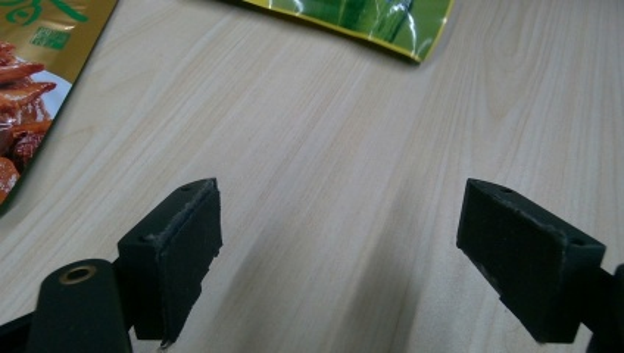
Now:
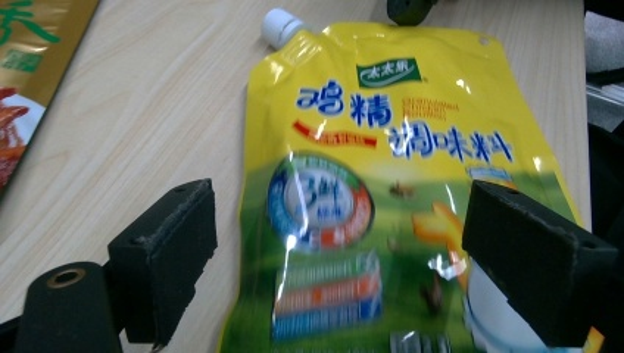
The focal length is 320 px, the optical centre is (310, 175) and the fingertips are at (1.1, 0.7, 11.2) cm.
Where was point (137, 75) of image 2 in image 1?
[162, 54]
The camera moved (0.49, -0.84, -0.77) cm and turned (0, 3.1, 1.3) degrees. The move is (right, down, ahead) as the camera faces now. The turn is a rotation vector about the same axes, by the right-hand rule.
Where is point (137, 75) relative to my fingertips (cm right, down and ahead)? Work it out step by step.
In image 1: (162, 54)
Lens distortion: small
With the camera's turn undone = (162, 54) rotated by (0, -3.1, -1.3) degrees = (138, 54)
Disparity in y = 54 - 75 = -21 px
Pixels from centre = 54 - 175 = -121 px
Depth = (focal length * move down - pixels from centre * move ahead) / disparity = (320 * (-0.84) - (-121) * (-0.77)) / (-21) = (-268.8 - 93.17) / (-21) = -361.97 / (-21) = 17.2 cm
Right of the camera = (x - centre x) * depth / focal length = (137 - 310) * 17.2 / 320 = -9.3 cm
Down from the camera = (y - centre y) * depth / focal length = (75 - 175) * 17.2 / 320 = -5.4 cm
Offset = (right, down, depth) - fingertips = (-9.3, -5.4, 17.2) - (1.1, 0.7, 11.2) = (-10.4, -6.1, 6.0) cm
Is that point where the fingertips would close? no
